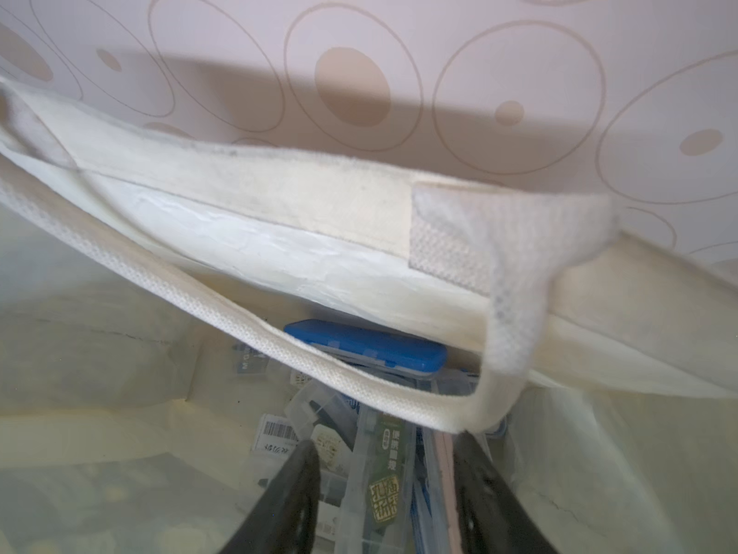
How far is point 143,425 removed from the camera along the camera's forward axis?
28.1 centimetres

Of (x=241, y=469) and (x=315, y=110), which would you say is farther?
(x=241, y=469)

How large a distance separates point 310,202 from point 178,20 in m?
0.228

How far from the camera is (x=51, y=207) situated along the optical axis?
0.121 m

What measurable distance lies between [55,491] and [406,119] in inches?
11.79

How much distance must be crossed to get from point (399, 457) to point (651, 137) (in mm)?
256

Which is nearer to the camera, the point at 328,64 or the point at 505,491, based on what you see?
the point at 505,491

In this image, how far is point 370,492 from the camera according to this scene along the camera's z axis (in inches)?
8.43

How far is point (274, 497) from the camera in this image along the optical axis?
0.071m

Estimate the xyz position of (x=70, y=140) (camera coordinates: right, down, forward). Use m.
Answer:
(-0.099, -0.042, 0.108)

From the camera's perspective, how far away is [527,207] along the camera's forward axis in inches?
2.31

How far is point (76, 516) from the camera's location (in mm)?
174

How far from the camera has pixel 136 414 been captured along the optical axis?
0.279m

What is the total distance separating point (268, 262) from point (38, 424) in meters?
0.208

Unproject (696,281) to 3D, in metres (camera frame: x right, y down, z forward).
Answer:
(0.067, 0.001, 0.060)

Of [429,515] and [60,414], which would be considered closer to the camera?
[429,515]

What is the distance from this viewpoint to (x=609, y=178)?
0.213 meters
